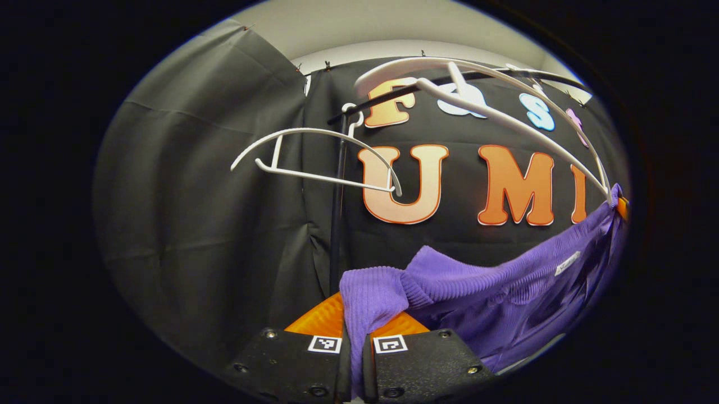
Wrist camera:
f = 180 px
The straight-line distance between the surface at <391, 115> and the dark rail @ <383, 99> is 36.7cm.
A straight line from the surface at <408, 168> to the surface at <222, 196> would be 58.2cm long.
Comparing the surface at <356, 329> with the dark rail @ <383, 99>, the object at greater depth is the dark rail @ <383, 99>.
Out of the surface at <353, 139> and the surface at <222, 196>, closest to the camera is the surface at <353, 139>.
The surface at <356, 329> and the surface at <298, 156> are 75.5cm apart.
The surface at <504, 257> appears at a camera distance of 42.8cm.
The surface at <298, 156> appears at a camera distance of 71.5cm.
